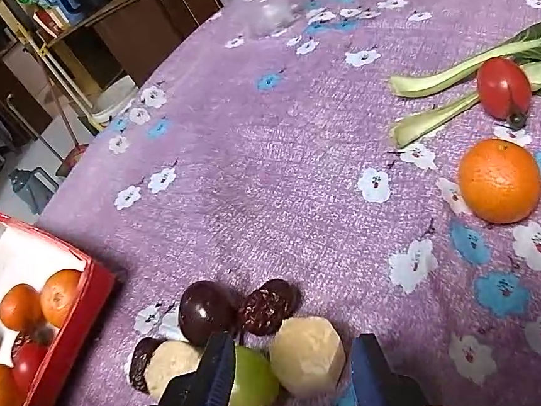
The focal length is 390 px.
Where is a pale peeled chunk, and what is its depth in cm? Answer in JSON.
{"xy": [306, 349], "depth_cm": 13.4}
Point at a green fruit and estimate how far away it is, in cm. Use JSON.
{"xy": [254, 388], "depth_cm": 13.3}
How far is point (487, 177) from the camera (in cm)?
13.7
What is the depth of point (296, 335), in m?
0.138
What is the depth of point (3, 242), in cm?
28.8
